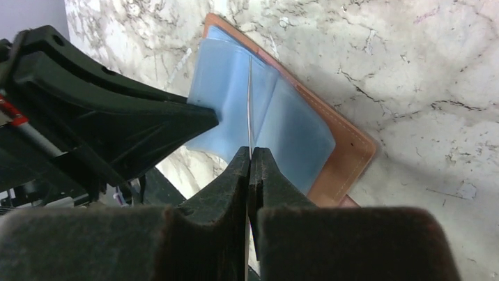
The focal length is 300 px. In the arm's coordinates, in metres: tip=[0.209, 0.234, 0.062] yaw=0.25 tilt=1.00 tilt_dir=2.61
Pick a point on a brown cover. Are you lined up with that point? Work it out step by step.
Brown cover: at (353, 152)
Going straight down, the gripper lands at: (315, 133)
Gap right in the image ≈ 0.024 m
Gap up in the image ≈ -0.006 m
Image right, in the arm's axes = (cos(yaw), sin(yaw)) = (cos(0.25), sin(0.25)) = (0.969, 0.247)
Image up, in the arm's axes = (-sin(yaw), cos(yaw)) = (-0.247, 0.969)
Move = gap right · image right + gap up · image up = 0.024 · (0.969, 0.247) + (-0.006) · (-0.247, 0.969) = (0.025, 0.000) m
Goal = tip + move = (0.209, 0.234) + (0.025, 0.000) = (0.234, 0.234) m
Length of the move = √(0.025² + 0.000²) = 0.025 m
Lined up (within 0.02 m)? 0.025 ≥ 0.02, so no
